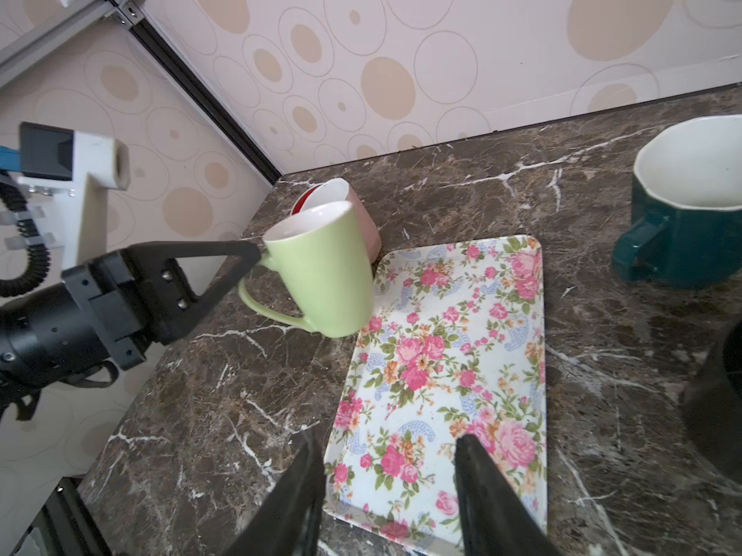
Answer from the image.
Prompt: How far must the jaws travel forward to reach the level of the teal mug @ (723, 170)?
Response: 168 millimetres

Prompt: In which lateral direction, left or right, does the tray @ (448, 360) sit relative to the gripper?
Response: right

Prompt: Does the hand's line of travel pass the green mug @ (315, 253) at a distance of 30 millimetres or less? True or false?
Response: false

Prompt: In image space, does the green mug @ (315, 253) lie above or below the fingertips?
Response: above

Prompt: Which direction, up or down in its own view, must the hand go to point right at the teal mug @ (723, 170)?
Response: up

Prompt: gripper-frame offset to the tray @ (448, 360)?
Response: right by 61 millimetres, down by 137 millimetres, forward by 200 millimetres

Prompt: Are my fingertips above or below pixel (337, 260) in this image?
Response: below

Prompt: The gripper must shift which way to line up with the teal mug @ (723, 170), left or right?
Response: right

